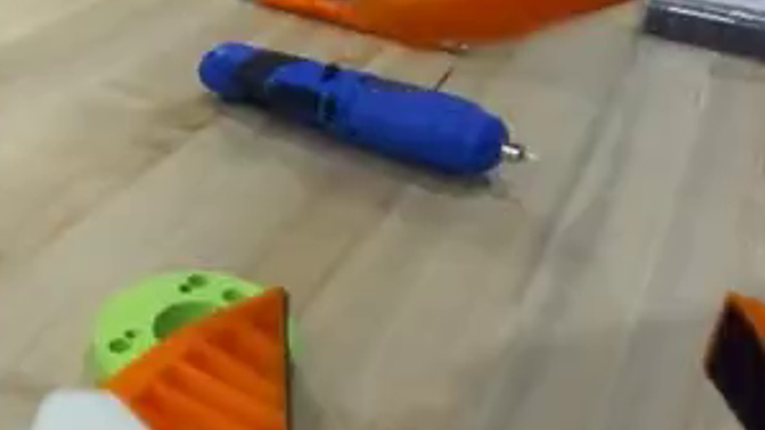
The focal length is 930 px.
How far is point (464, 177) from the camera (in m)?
0.577
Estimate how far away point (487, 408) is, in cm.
41.3
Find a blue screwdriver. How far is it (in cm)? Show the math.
Pixel: (359, 101)
Edges: (351, 146), (371, 72)
Apparent size = sqrt((371 - 351)**2 + (146 - 72)**2) = 77 px
Real size ~ 4.7 cm
Depth = focal length * real size / apparent size = 930 * 4.7 / 77 = 56.8 cm
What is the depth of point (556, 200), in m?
0.563
